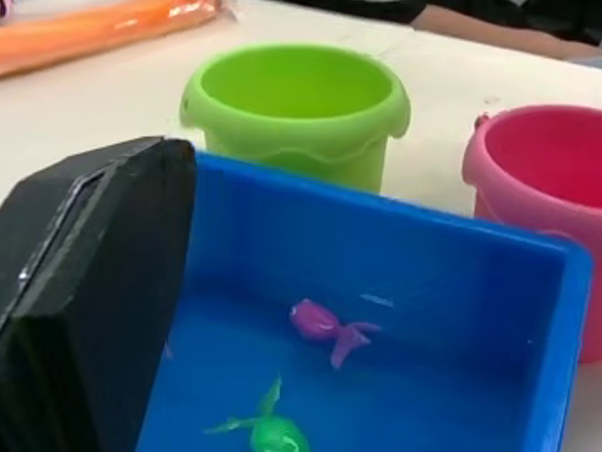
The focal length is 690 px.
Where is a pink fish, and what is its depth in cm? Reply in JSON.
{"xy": [312, 321], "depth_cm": 32.1}
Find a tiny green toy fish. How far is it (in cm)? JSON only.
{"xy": [277, 438], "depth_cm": 26.6}
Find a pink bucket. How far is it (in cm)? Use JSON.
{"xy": [572, 172], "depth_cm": 37.0}
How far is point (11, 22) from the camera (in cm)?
70.2
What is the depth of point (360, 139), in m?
0.329
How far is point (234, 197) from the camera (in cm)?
31.5
